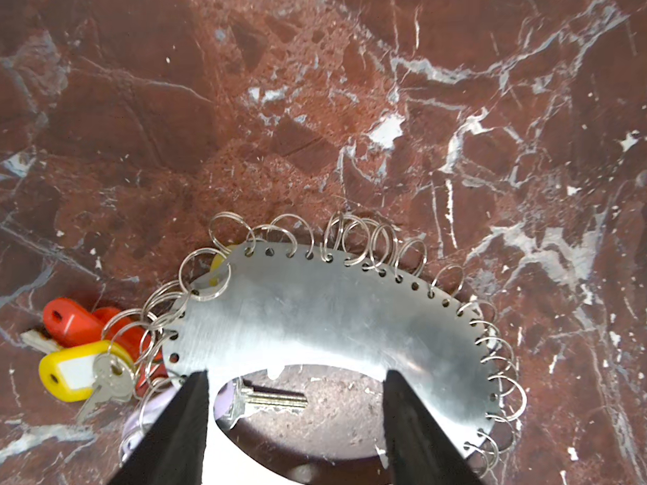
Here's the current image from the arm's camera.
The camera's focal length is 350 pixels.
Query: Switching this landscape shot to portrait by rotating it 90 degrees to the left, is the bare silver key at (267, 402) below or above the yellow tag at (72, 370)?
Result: above
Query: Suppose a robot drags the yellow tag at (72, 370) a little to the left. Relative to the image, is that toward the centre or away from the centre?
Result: away from the centre
